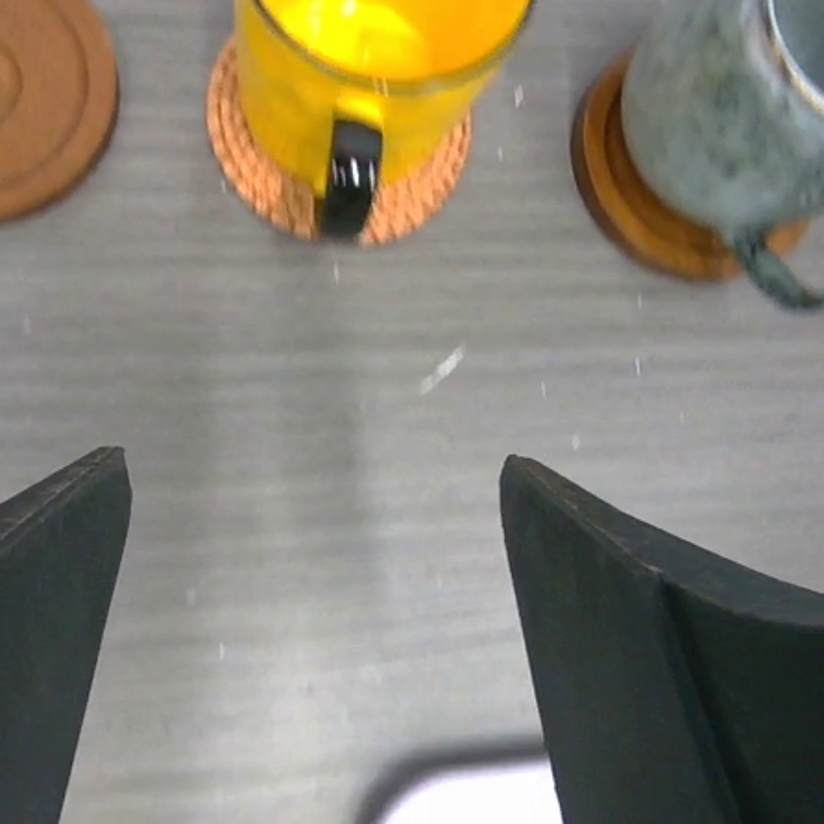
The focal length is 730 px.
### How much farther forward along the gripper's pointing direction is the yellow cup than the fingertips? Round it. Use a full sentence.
In the gripper's forward direction, the gap from the tips to the yellow cup measures 0.19 m.

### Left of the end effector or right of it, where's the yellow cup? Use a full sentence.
In this image, the yellow cup sits on the gripper's right.

